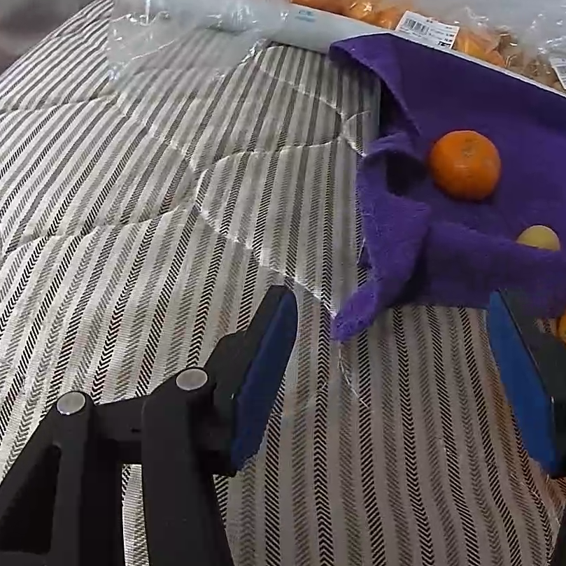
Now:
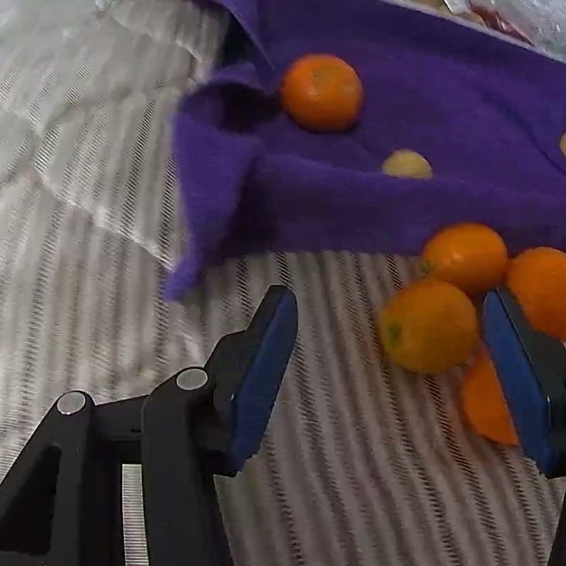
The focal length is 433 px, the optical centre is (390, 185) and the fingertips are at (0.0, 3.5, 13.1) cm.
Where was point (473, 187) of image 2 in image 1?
out of view
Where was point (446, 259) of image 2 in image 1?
out of view
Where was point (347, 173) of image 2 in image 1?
[492, 241]
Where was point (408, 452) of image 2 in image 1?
[527, 484]
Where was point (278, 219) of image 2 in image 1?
[432, 277]
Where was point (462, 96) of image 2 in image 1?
out of view
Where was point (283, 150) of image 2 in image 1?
[441, 217]
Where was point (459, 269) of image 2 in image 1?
out of view
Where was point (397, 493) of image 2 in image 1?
[516, 518]
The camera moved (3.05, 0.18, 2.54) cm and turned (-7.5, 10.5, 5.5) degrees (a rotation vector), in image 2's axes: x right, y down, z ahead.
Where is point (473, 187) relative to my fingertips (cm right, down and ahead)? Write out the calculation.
Same point in image 1: out of view, so can't triangulate
Estimated depth ≈ 18.2 cm
Right of the camera = (x - centre x) × depth / focal length = (473 - 390) × 18.2 / 433 = 3.5 cm
Down from the camera = (y - centre y) × depth / focal length = (187 - 185) × 18.2 / 433 = 0.1 cm
Offset = (right, down, depth) - fingertips = (3.5, 0.1, 18.2) - (0.0, 3.5, 13.1) = (3.5, -3.4, 5.1) cm
Between the fingers? no
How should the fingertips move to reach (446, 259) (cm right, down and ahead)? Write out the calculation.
Same point in image 1: out of view, so can't triangulate
Estimated depth ≈ 17.0 cm
Right of the camera = (x - centre x) × depth / focal length = (446 - 390) × 17.0 / 433 = 2.2 cm
Down from the camera = (y - centre y) × depth / focal length = (259 - 185) × 17.0 / 433 = 2.9 cm
Offset = (right, down, depth) - fingertips = (2.2, 2.9, 17.0) - (0.0, 3.5, 13.1) = (2.2, -0.6, 3.9) cm
Between the fingers? no
